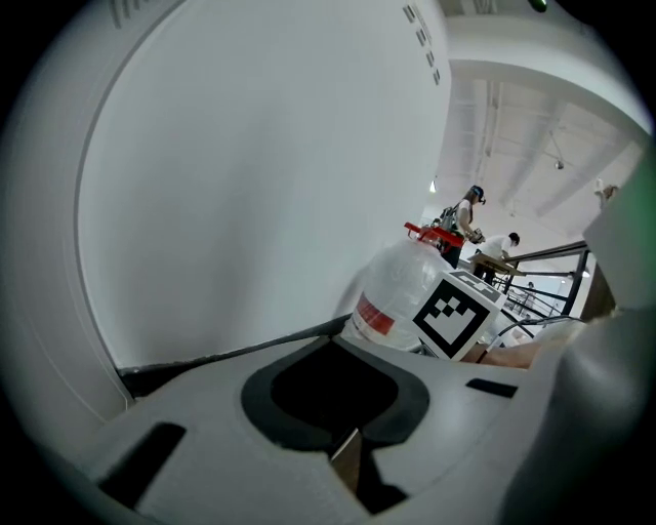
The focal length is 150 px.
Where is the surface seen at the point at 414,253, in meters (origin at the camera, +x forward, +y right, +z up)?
(0.381, 0.234, 0.018)

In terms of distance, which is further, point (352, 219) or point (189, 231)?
point (352, 219)

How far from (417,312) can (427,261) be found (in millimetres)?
285

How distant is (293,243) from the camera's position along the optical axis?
0.30m

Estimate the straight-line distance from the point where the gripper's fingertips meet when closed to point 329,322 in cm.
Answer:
46.8

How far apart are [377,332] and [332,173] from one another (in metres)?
0.41

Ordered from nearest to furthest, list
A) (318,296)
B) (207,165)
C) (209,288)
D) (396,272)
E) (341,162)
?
(207,165) < (209,288) < (341,162) < (396,272) < (318,296)

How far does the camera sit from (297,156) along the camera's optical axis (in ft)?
0.76

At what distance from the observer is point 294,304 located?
0.38 meters

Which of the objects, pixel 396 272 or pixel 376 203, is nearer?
pixel 396 272

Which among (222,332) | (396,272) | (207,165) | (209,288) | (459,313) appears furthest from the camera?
(396,272)

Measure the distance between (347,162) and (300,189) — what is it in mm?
140

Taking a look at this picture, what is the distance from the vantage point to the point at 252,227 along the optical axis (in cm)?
23.0

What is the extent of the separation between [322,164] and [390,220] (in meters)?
0.40

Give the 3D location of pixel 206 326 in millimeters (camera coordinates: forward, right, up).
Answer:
(227, -218, -120)

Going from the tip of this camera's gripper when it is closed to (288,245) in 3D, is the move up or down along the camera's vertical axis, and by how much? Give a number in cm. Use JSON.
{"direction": "up", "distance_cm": 8.3}

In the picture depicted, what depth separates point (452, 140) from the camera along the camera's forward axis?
8.293 feet

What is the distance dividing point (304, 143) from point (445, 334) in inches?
12.75

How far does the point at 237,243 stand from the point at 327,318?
40.9 centimetres

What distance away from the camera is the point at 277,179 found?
0.23 m

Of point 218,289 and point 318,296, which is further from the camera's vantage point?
point 318,296

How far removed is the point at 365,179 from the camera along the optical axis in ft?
1.24

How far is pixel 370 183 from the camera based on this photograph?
0.40 m

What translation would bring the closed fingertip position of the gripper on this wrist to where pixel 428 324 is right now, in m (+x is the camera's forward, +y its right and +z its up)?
(0.012, 0.086, -0.006)

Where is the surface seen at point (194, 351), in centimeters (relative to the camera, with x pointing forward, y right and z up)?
(21.8, -25.5, -17.5)

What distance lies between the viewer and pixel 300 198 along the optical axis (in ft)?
0.89

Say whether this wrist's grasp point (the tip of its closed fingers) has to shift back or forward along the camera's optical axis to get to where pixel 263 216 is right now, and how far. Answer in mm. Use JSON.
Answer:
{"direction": "forward", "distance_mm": 127}
